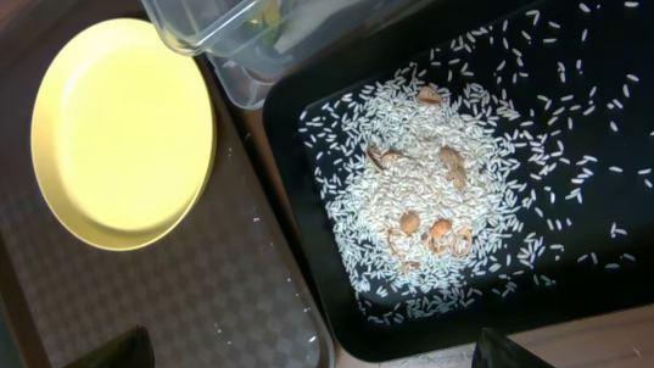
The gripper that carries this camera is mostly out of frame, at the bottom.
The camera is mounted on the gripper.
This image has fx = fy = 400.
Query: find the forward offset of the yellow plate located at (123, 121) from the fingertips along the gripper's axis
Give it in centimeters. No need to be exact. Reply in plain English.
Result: Ignoring sideways offset, the yellow plate located at (123, 121) is ahead of the fingertips along the tool axis by 27 centimetres.
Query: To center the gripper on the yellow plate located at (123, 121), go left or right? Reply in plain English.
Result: To bring the tool in line with the yellow plate located at (123, 121), nudge it left.
